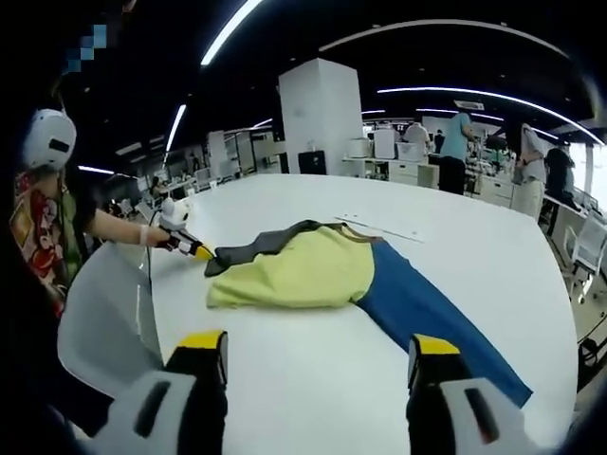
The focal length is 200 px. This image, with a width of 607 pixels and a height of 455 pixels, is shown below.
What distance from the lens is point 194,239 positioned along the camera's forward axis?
45.4 centimetres

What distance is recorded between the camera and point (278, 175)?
167.7cm

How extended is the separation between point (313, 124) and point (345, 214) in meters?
2.625

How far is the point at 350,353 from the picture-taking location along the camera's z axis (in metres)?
0.222

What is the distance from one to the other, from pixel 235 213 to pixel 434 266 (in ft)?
2.459

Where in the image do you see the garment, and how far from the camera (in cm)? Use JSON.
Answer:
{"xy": [314, 271], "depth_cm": 37.7}

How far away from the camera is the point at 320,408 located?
159 millimetres

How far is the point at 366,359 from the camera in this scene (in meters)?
0.209

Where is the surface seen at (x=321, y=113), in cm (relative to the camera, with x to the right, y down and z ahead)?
(10.0, -187.5, 247.0)

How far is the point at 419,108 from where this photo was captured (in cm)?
420.0

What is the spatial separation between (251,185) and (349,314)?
1358mm

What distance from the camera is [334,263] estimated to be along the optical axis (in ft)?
1.296

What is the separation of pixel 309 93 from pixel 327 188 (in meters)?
2.447

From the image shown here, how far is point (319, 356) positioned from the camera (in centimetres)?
22.1

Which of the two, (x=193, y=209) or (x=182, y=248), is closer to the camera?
(x=182, y=248)

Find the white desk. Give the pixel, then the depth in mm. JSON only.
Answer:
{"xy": [455, 245], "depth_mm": 405}

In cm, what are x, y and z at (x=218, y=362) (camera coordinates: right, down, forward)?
(-4.4, 5.6, 7.2)

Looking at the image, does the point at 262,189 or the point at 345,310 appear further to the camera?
the point at 262,189

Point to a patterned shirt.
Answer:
(44, 223)

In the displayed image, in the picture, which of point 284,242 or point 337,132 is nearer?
point 284,242
